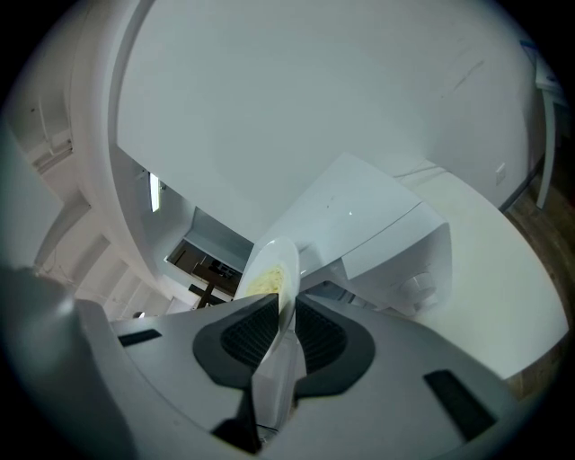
**depth from camera for pixel (363, 145)
Options: 78.3 centimetres | 35.9 centimetres**
35.9 centimetres

**Estimate depth: pixel (391, 256).
Options: 1.9 centimetres | 8.9 centimetres | 4.1 centimetres**
8.9 centimetres

**Looking at this photo, would you say pixel (395, 225) is nearer to the camera than pixel (374, 124)?
Options: Yes | No**
Yes

